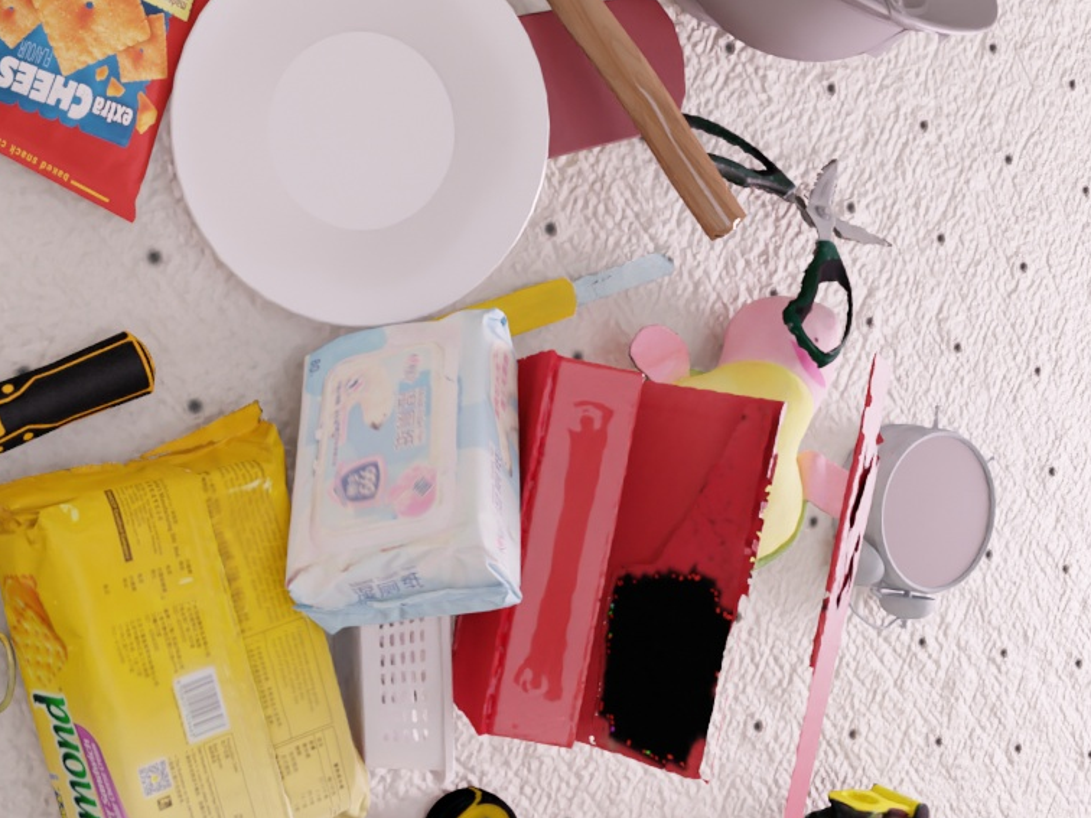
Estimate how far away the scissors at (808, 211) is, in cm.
85.4
